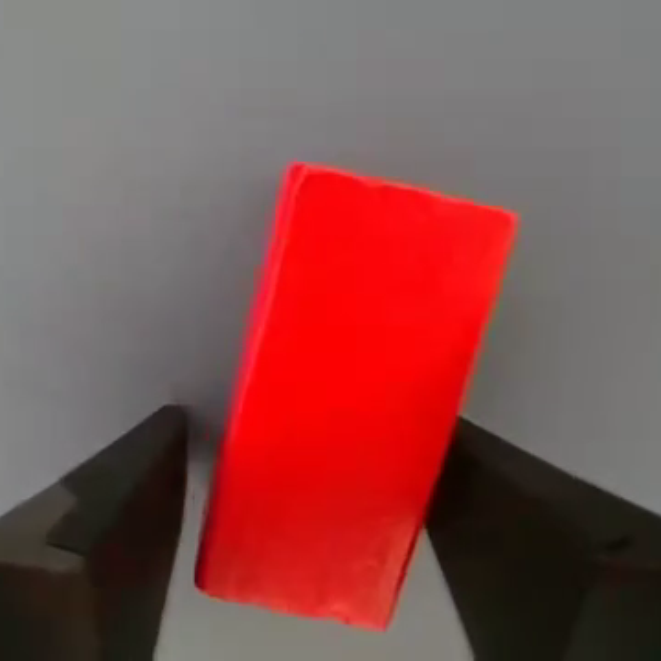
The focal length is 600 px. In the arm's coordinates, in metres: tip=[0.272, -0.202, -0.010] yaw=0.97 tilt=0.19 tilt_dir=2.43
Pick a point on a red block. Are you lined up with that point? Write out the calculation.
Red block: at (358, 375)
Spot straight below the gripper: (298, 440)
Error right in the image ~ 0.006 m
Error up in the image ~ 0.018 m
Image right, in the arm's axes = (cos(yaw), sin(yaw)) = (cos(0.97), sin(0.97)) = (0.565, 0.825)
Image up, in the arm's axes = (-sin(yaw), cos(yaw)) = (-0.825, 0.565)
Move = error right * image right + error up * image up = 0.006 * (0.565, 0.825) + 0.018 * (-0.825, 0.565) = (-0.011, 0.015) m
Target = tip + move = (0.272, -0.202) + (-0.011, 0.015) = (0.261, -0.187) m
Length of the move = sqrt((-0.011)**2 + 0.015**2) = 0.019 m
Lined up (within 0.02 m)? 0.019 < 0.02, so yes
